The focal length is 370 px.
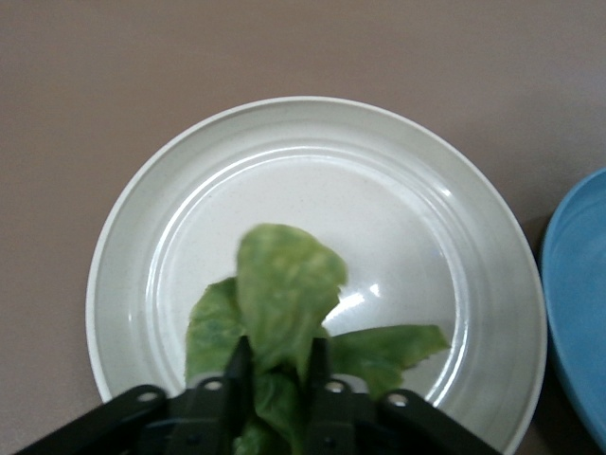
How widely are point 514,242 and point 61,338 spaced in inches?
8.85

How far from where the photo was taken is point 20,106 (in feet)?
0.69

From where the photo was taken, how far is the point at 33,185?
0.619 ft

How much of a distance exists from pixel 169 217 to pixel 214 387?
9.8 cm

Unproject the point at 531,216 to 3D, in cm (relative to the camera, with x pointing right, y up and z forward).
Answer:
(13.2, 0.9, 21.3)

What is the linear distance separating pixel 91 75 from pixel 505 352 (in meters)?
0.28

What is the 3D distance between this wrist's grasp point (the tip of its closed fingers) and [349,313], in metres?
0.04

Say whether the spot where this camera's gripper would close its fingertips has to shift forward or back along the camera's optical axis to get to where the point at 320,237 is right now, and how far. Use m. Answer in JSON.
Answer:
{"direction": "forward", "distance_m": 0.029}

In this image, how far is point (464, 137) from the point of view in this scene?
9.20 inches

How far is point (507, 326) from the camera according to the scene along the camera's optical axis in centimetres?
17.7

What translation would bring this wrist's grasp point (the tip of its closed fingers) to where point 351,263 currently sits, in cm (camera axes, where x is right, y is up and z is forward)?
(3.4, 4.6, 2.4)

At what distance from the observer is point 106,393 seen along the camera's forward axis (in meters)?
0.14

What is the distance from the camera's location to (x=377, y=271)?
0.618 feet

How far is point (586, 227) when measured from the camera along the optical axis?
21.1 cm

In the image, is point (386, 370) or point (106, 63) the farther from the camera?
point (106, 63)

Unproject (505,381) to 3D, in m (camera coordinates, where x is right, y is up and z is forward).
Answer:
(0.091, -0.069, 0.167)

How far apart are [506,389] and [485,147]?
14.3cm

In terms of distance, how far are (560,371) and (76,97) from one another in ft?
0.96

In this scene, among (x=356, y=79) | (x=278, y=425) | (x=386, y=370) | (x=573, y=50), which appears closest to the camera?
(x=278, y=425)

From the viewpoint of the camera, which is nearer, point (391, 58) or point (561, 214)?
point (561, 214)

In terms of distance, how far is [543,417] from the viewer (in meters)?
0.17

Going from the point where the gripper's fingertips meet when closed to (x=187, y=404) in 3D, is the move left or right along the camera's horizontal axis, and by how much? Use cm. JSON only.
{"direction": "left", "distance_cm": 2.4}

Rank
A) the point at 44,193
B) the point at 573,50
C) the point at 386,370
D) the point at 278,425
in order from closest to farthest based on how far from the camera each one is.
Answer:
the point at 278,425, the point at 386,370, the point at 44,193, the point at 573,50

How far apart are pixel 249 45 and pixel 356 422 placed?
0.24 meters

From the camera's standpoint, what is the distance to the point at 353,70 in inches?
9.81

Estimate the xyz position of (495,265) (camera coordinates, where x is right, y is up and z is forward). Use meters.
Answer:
(0.099, -0.018, 0.190)

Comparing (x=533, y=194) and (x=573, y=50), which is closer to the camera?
(x=533, y=194)
